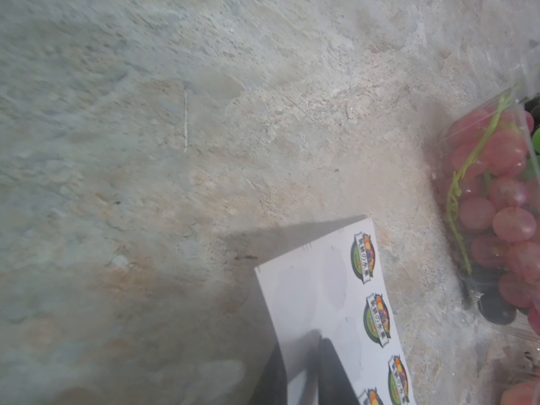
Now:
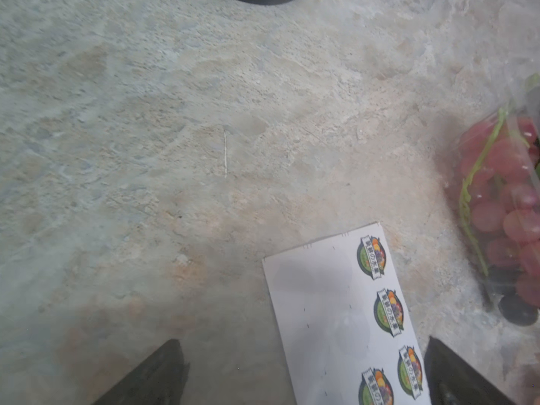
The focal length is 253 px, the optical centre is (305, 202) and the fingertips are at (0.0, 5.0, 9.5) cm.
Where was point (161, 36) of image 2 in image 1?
out of view
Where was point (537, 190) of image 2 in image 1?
[529, 188]
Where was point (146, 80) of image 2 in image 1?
out of view
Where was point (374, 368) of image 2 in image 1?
[368, 388]
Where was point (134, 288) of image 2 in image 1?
[41, 306]
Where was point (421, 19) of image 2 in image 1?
out of view
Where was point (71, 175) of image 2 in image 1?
out of view
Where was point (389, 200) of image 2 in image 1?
[379, 191]
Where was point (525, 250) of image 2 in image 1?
[514, 251]
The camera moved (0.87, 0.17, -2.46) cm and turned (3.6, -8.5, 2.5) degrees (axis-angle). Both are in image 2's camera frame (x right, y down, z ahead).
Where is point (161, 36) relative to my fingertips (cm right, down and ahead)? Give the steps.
Match in image 1: out of view, so can't triangulate
Estimated depth ~ 12.9 cm
Right of the camera ~ -7.3 cm
Down from the camera ~ -8.0 cm
Offset = (right, down, depth) - fingertips = (-7.3, -8.0, 12.9) - (0.0, 5.0, 9.5) = (-7.3, -13.0, 3.4) cm
Is that point where the fingertips would close? no
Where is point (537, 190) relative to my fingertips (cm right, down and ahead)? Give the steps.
Match in image 1: (529, 188)
Lens distortion: small
Without the rotation = (529, 188) rotated by (-3.6, 8.5, -2.5) degrees = (605, 191)
Disparity in x = 605 - 537 = 68 px
Pixels from centre = 605 - 305 = 300 px
Depth = (focal length * move right - pixels from centre * move ahead) / disparity = (253 * 0.87 - 300 * (-2.46)) / 68 = (220.11 - (-738)) / 68 = 958.11 / 68 = 14.1 cm
Right of the camera = (x - centre x) * depth / focal length = (537 - 305) * 14.1 / 253 = 12.9 cm
Down from the camera = (y - centre y) * depth / focal length = (190 - 202) * 14.1 / 253 = -0.7 cm
Offset = (right, down, depth) - fingertips = (12.9, -0.7, 14.1) - (0.0, 5.0, 9.5) = (12.9, -5.7, 4.6) cm
Is that point where the fingertips would close? no
